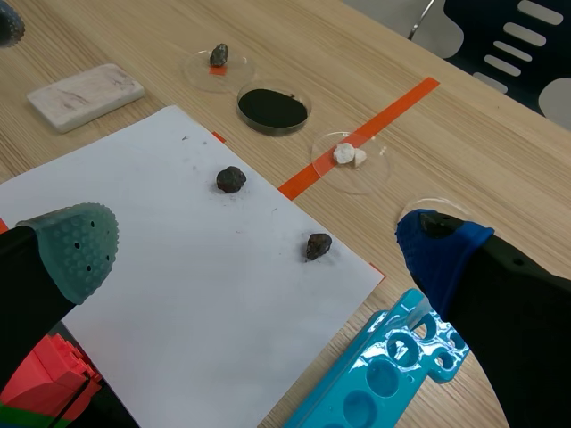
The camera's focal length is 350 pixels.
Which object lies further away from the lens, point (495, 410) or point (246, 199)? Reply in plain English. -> From the camera's viewpoint, the farther of point (495, 410) and point (246, 199) is point (246, 199).
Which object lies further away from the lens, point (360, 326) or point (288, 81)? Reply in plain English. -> From the camera's viewpoint, the farther of point (360, 326) and point (288, 81) is point (288, 81).
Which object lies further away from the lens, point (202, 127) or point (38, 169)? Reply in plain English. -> From the camera's viewpoint, the farther of point (202, 127) and point (38, 169) is point (202, 127).
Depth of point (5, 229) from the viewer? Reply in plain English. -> In this image, the depth of point (5, 229) is roughly 28.7 centimetres.
